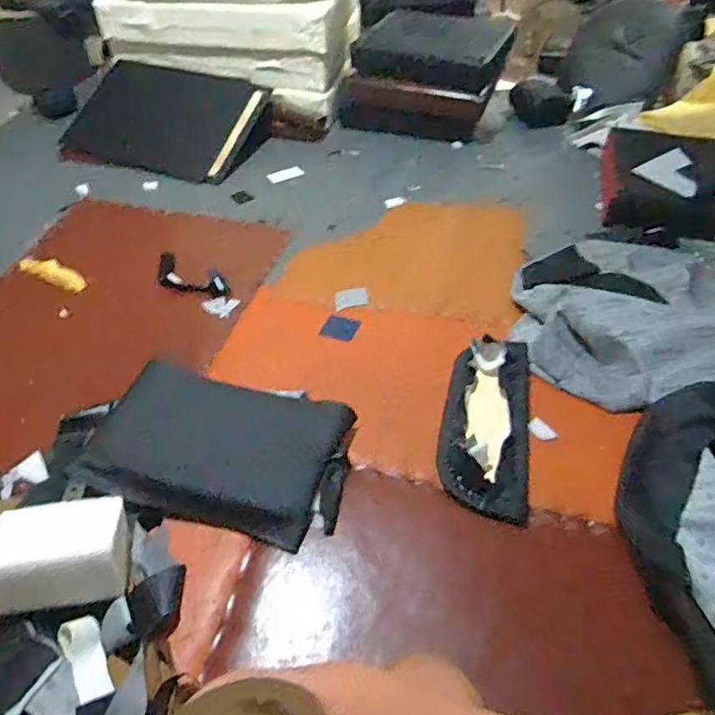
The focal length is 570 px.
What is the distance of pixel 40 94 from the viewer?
2.428 m

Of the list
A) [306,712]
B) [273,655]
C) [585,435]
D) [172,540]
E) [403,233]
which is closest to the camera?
[306,712]

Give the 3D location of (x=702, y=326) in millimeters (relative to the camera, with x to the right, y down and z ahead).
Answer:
(778, -71, 1284)

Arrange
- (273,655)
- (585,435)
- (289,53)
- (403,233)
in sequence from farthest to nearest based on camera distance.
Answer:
(289,53), (403,233), (585,435), (273,655)

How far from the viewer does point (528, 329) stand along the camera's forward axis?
1.271 m

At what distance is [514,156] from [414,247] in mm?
489

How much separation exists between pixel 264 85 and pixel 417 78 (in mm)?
517

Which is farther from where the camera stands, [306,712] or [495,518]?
[495,518]

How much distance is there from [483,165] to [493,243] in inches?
13.66

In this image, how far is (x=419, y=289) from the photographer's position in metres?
1.745

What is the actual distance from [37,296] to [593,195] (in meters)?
1.626

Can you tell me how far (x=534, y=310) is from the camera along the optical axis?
1288mm

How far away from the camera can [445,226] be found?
1703 millimetres

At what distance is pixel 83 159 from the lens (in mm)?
1855

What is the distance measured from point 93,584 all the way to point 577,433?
895mm

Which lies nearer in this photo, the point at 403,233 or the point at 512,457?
the point at 512,457

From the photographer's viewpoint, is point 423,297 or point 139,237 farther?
point 423,297

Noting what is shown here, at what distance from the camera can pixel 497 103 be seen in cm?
193.7

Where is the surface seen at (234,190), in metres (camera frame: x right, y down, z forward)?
(-0.376, -0.509, 1.735)

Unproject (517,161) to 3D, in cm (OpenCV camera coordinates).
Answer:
(52.1, -63.8, 185.2)

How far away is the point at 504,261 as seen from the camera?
169.4 cm

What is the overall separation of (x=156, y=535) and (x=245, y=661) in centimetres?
24.9

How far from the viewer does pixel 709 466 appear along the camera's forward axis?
3.393ft
